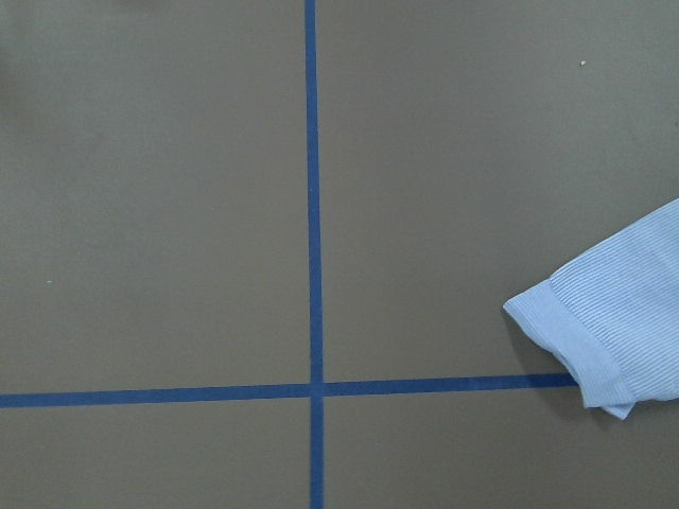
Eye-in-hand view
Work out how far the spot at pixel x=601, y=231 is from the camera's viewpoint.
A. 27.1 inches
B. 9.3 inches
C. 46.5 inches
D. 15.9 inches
D

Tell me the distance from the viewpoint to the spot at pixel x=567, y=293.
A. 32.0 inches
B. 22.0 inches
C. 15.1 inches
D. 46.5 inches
C

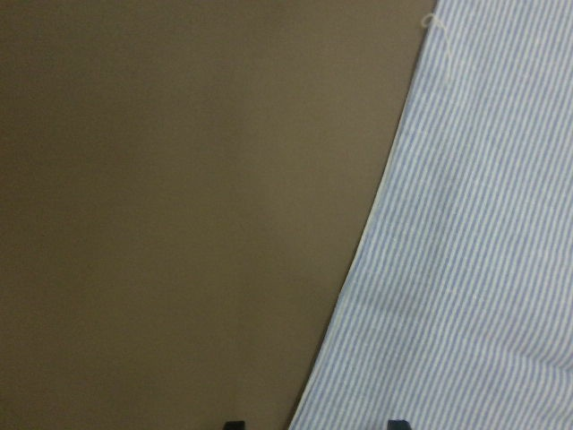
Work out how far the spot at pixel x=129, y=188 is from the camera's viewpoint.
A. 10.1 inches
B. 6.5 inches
B

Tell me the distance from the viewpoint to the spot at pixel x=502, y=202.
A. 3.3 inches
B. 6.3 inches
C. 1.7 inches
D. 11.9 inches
B

